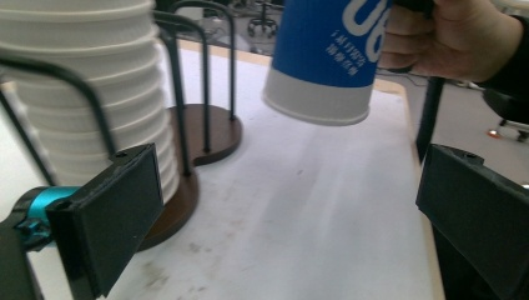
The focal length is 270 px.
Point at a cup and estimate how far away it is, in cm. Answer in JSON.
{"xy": [325, 56], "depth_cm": 14.9}
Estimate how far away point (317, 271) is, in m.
0.19
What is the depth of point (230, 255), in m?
0.19
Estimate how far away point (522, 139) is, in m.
1.72
